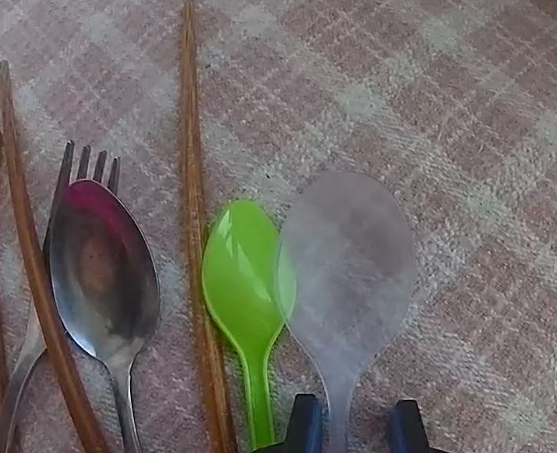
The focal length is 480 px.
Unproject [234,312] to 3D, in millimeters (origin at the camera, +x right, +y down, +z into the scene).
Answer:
(-12, 22, 124)

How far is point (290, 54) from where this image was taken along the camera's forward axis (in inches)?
5.88

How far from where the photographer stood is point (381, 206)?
133mm

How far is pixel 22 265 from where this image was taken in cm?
14.3

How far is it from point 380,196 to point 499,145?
4.1 centimetres

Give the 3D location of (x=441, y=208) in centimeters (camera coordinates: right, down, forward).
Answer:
(4.6, -0.6, 13.0)

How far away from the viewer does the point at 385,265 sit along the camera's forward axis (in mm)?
128

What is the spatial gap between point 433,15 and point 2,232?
164 millimetres

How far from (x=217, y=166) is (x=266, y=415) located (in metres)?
0.07

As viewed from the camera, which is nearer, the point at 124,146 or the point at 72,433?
the point at 72,433

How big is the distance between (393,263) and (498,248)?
3.1 cm

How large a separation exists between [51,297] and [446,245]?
0.12m

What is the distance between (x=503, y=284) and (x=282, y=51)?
100mm

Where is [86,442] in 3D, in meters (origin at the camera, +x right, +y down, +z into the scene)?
(-0.058, 0.060, 0.121)

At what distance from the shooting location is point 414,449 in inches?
3.50

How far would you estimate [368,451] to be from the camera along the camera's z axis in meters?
0.12

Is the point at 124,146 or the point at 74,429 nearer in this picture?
the point at 74,429

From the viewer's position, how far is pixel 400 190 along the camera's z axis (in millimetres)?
133

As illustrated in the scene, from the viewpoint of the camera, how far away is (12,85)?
16.3 centimetres

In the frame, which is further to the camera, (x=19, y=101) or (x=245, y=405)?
(x=19, y=101)

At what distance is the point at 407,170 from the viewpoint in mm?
134
